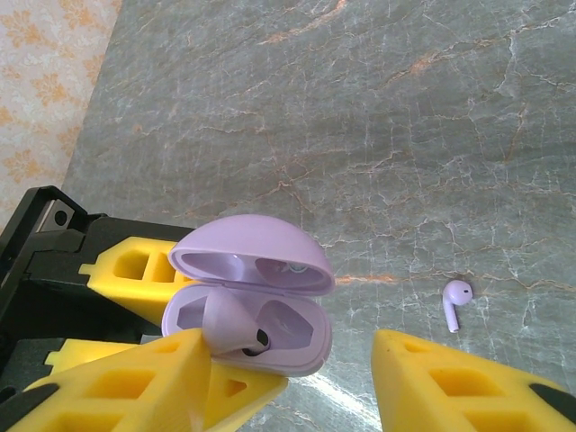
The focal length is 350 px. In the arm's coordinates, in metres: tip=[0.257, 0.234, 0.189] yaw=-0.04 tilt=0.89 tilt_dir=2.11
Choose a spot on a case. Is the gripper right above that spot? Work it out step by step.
Case: pixel (270, 333)
Spot straight below the gripper: (301, 344)
Offset right in the picture ≈ -0.009 m
Offset up in the picture ≈ 0.003 m
Picture right, in the arm's axes = (cos(yaw), sin(yaw)) = (cos(-0.04), sin(-0.04)) = (0.999, -0.040)
Picture up, in the arm's axes = (-sin(yaw), cos(yaw)) = (0.040, 0.999)
Move = offset right × picture right + offset up × picture up = -0.009 × (0.999, -0.040) + 0.003 × (0.040, 0.999) = (-0.009, 0.003) m
Target = tip + move = (0.257, 0.234) + (-0.009, 0.003) = (0.248, 0.237) m
Distance to move = √((-0.009)² + 0.003²) = 0.009 m
Lined up (within 0.02 m)? 0.009 < 0.02, so yes
